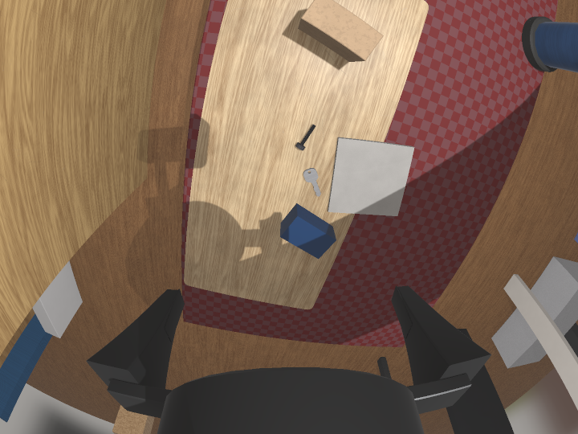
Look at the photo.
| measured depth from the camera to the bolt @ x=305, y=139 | 347mm. |
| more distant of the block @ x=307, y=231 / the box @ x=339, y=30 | The block. |
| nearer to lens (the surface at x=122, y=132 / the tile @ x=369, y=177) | The tile @ x=369, y=177. |
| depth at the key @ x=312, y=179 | 379mm. |
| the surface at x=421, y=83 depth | 316mm. |
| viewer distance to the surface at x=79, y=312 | 1503mm. |
